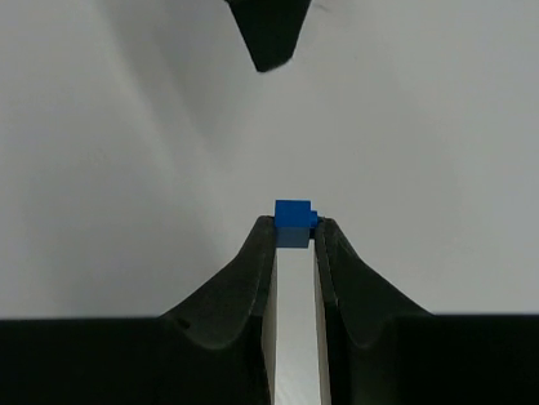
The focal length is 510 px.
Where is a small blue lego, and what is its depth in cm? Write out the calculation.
Pixel: (294, 219)
Endpoints: (296, 200), (296, 246)
Apparent size = 246 - 200 = 46 px
Physical size: about 1.3 cm
Distance = focal length * physical size / apparent size = 510 * 1.3 / 46 = 14.4 cm
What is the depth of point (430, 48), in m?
0.40
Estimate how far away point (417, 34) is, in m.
0.40
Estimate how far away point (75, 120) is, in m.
0.32
